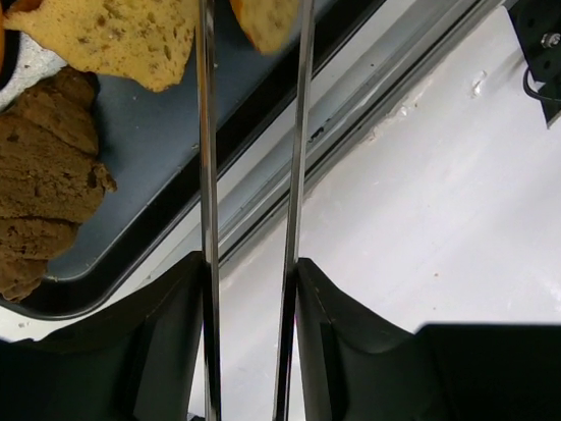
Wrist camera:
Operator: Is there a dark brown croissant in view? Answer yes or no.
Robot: yes
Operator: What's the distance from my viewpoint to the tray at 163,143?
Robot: approximately 252 mm
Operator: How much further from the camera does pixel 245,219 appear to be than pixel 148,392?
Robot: approximately 226 mm
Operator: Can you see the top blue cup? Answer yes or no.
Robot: no
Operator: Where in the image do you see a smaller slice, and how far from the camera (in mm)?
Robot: 265,5, 212 mm
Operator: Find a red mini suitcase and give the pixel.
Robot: not in view
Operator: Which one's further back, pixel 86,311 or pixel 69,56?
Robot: pixel 86,311
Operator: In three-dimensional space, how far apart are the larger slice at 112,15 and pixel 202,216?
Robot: approximately 133 mm
